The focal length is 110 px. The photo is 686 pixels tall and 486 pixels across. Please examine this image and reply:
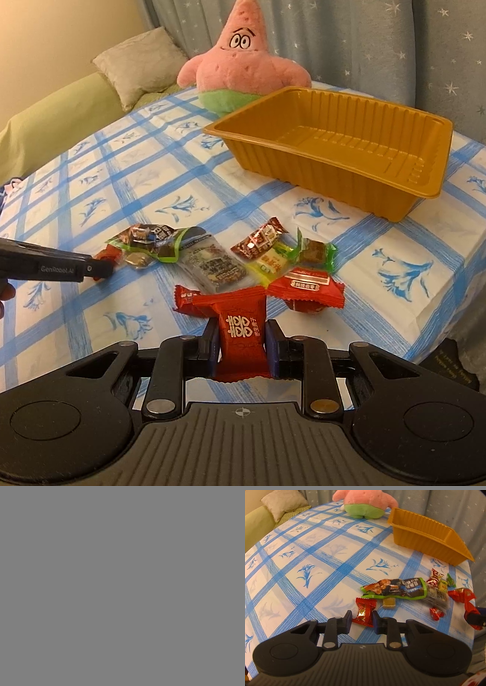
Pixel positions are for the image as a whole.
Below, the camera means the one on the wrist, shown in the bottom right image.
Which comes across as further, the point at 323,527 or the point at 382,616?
the point at 323,527

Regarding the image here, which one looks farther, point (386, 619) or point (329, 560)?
point (329, 560)

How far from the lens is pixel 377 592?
177 millimetres

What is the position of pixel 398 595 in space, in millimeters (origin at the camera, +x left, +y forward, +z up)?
(-60, 181, -17)

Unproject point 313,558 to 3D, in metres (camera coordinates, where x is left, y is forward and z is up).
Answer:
(0.118, 0.249, 0.066)

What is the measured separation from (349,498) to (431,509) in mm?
506

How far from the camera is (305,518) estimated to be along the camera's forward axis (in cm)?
39.9

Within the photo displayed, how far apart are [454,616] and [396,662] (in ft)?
0.73

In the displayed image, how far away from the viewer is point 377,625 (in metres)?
0.10

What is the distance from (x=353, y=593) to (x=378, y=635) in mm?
86

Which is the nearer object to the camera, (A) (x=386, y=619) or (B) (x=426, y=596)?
(A) (x=386, y=619)

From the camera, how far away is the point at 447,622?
16.6cm

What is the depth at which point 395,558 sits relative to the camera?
25.8cm

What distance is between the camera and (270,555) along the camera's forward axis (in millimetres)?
259

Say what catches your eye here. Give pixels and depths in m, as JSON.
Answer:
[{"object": "tray", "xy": [425, 540], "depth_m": 0.228}, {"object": "red foil candy", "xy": [364, 612], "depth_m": 0.162}, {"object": "green-edged dark packet", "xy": [396, 588], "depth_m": 0.176}, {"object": "brown cube candy", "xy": [389, 603], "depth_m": 0.177}]

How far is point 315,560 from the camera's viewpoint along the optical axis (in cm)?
24.4

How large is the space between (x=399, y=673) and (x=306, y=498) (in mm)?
1442

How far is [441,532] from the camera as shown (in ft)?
1.08
